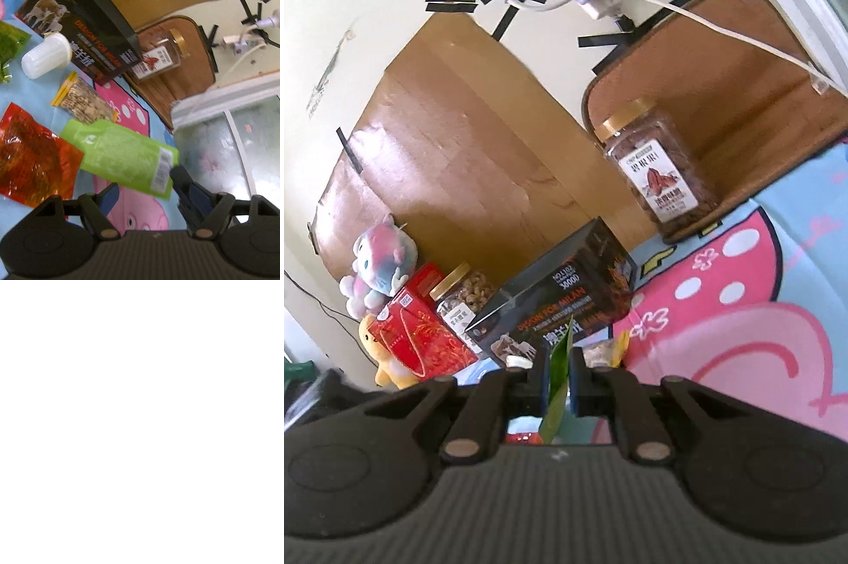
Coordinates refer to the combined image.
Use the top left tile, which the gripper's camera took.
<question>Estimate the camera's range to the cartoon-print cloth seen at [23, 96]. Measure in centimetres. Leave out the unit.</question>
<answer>11.5</answer>
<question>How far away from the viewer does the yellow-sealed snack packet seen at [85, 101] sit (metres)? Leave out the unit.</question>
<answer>0.174</answer>
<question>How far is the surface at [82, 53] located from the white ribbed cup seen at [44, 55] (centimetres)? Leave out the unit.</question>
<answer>7.9</answer>
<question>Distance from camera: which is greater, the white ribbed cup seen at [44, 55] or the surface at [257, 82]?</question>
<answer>surface at [257, 82]</answer>
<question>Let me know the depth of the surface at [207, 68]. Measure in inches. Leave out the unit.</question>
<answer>18.8</answer>
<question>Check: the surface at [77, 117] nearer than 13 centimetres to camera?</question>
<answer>no</answer>
